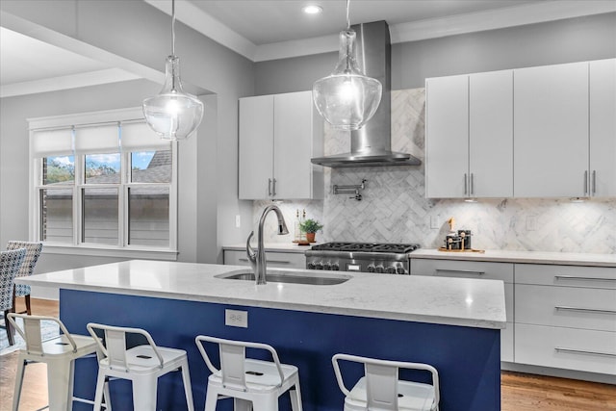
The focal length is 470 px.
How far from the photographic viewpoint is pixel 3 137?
6.58m

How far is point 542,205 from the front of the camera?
13.3ft

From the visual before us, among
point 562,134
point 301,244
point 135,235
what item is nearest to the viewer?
point 562,134

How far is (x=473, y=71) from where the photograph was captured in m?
4.26

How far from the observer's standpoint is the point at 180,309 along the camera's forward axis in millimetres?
2416

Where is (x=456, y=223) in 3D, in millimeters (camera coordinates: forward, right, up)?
(4348, 1365, -168)

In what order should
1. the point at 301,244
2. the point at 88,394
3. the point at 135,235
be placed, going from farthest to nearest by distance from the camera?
1. the point at 135,235
2. the point at 301,244
3. the point at 88,394

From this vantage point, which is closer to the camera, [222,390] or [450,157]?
[222,390]

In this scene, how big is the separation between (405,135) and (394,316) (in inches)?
116

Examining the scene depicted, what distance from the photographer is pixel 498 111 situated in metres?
3.87

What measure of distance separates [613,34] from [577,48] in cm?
26

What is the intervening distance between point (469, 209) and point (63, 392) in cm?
344

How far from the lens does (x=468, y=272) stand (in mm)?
3719

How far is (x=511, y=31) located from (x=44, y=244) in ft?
19.6

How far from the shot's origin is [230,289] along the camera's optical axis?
2301 mm

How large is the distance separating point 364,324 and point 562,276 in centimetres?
214

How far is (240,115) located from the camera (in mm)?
4844

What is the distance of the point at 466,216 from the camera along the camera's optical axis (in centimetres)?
432

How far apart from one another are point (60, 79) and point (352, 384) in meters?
5.69

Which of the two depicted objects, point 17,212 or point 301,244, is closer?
point 301,244

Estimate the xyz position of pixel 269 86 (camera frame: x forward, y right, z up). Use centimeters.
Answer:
(509, -42, 128)

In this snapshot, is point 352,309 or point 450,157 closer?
point 352,309

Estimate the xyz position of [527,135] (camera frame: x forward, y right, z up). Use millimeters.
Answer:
(3773, 1753, 560)
